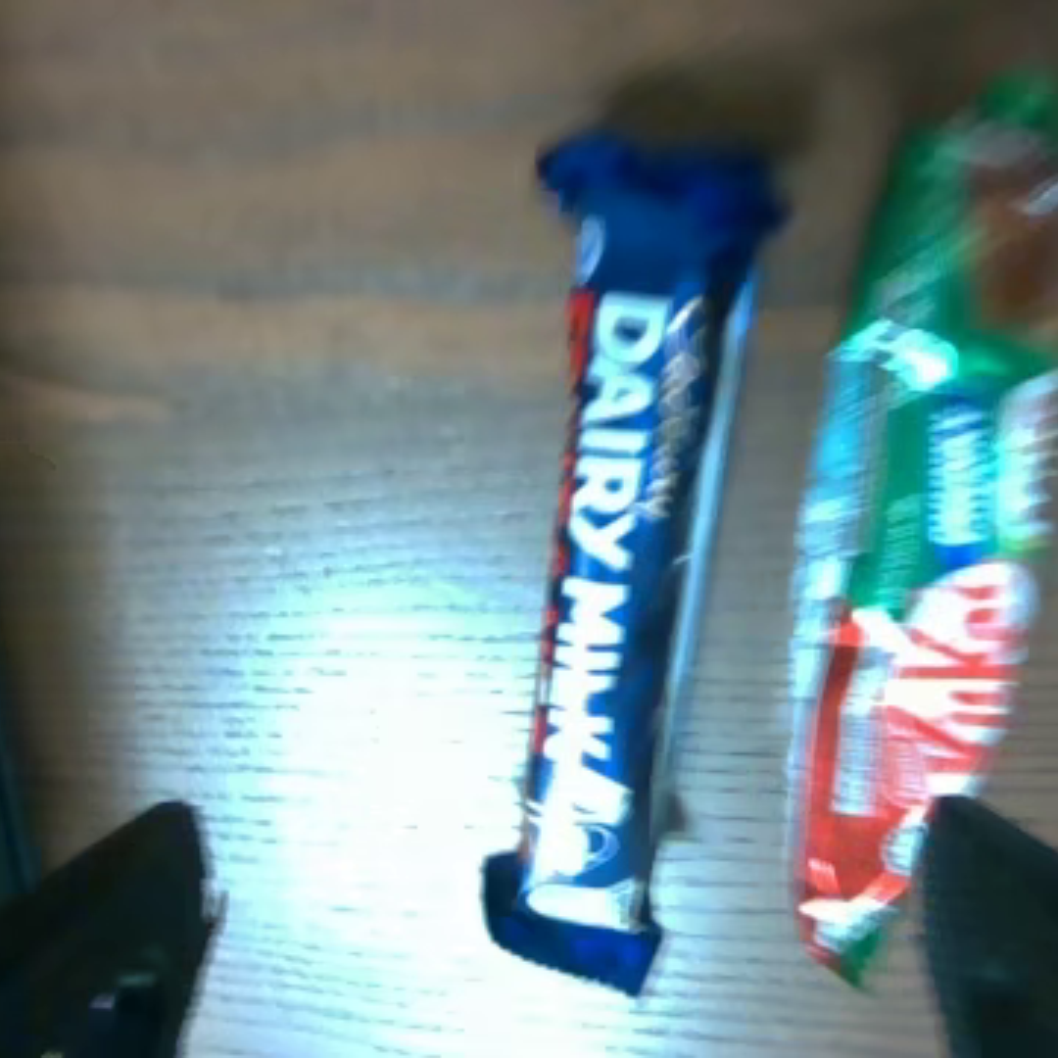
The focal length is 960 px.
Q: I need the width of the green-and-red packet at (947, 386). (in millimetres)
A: 34 millimetres
